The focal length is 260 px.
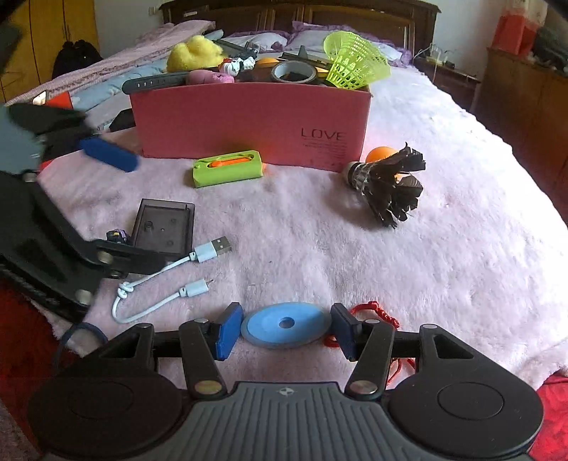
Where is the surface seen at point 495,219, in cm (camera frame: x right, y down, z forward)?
(22.7, -3.1, 22.2)

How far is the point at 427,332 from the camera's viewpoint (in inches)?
3.18

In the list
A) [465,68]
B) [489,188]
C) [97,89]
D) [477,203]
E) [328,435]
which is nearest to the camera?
[328,435]

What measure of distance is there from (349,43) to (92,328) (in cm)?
32.5

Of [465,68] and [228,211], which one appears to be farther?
[465,68]

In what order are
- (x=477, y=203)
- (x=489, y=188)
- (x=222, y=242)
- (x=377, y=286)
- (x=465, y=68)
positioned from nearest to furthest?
(x=377, y=286), (x=222, y=242), (x=477, y=203), (x=489, y=188), (x=465, y=68)

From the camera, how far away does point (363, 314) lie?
0.516 ft

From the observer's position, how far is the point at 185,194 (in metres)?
0.239

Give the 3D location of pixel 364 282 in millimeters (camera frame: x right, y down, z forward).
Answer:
(52, 23, 172)

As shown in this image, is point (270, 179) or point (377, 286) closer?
point (377, 286)

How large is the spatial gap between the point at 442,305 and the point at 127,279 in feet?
0.751

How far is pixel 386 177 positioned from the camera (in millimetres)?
190

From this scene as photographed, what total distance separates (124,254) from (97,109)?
810 mm

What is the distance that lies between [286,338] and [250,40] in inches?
65.52

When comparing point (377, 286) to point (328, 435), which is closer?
point (328, 435)

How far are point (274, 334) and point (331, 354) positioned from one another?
1.35 inches

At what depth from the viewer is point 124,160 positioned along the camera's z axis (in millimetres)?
167

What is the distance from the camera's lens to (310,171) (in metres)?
0.261

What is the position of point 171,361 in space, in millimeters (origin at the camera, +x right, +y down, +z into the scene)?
(-63, 62, 125)

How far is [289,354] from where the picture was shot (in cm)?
14.1

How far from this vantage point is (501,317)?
0.146 meters

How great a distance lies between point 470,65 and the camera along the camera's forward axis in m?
1.212

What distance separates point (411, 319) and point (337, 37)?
0.345 meters
